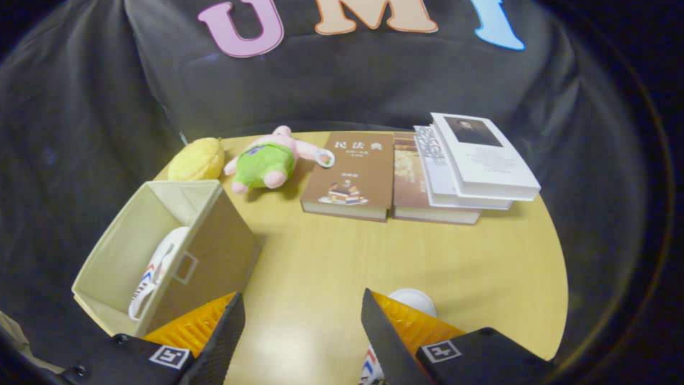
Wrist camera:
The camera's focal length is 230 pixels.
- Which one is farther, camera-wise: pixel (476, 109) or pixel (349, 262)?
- pixel (476, 109)
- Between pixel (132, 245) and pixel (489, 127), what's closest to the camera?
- pixel (132, 245)
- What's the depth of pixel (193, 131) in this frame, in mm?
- 861 mm
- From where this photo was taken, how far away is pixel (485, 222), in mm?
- 391 mm
